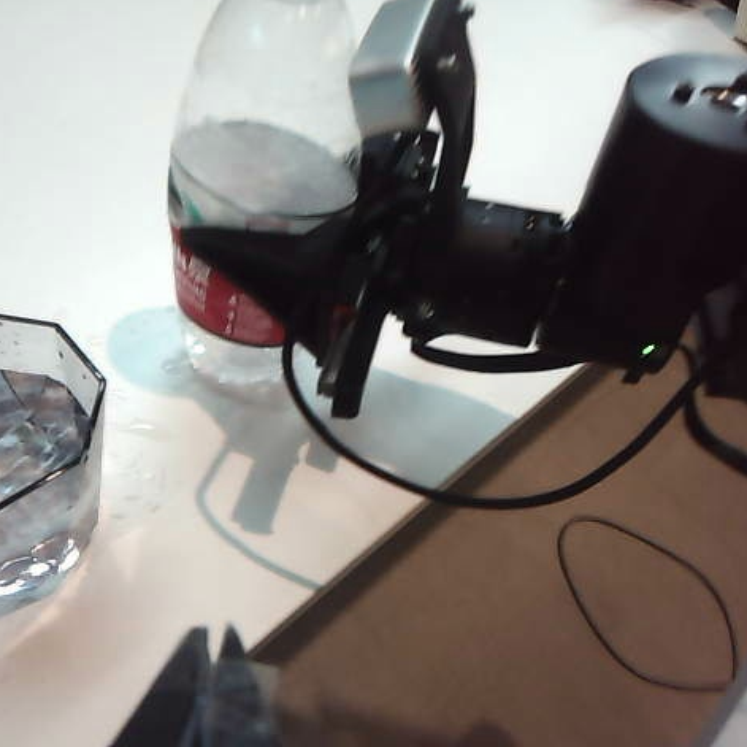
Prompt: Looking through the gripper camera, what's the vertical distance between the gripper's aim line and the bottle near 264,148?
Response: Up by 21 mm

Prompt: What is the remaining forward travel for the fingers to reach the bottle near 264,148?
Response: 211 mm

